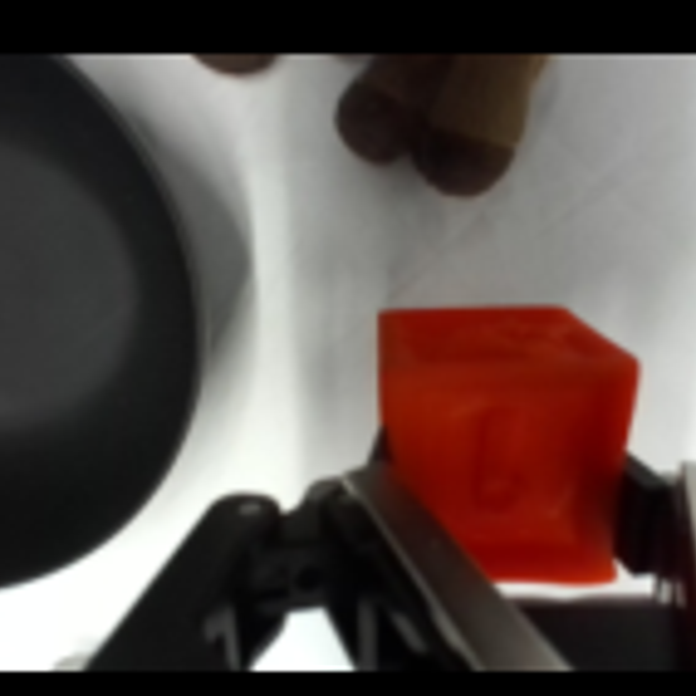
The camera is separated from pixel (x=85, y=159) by 20.4 centimetres.
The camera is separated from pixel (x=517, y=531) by 13.3 centimetres.
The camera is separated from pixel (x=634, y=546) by 12.5 centimetres.
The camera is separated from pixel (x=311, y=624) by 25.1 centimetres.
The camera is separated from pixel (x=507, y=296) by 21.5 centimetres.
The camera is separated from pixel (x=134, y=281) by 21.8 centimetres.
